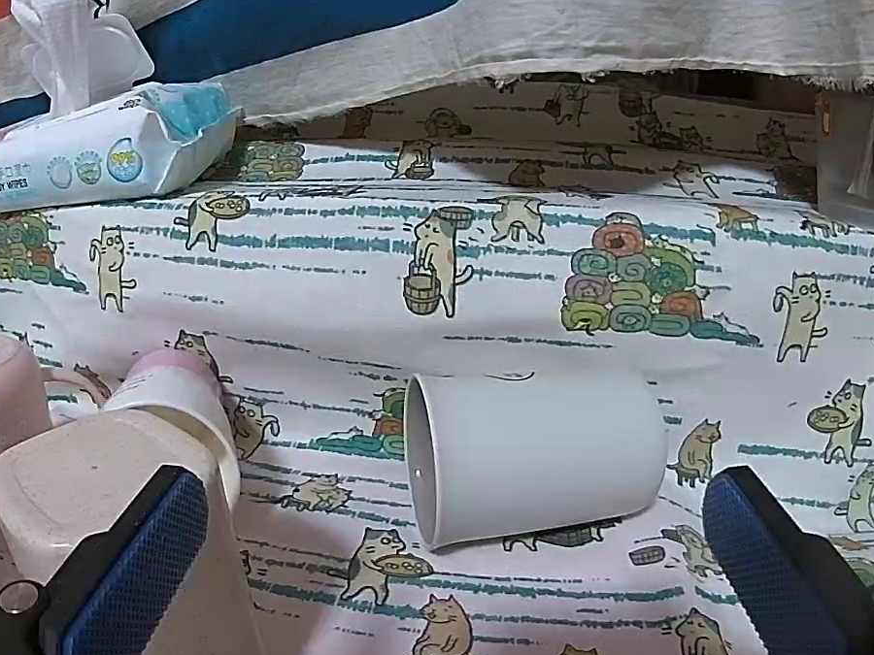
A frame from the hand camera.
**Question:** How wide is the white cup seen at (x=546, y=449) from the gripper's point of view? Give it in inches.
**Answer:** Approx. 2.8 in

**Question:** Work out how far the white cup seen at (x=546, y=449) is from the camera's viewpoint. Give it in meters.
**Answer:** Approx. 0.241 m

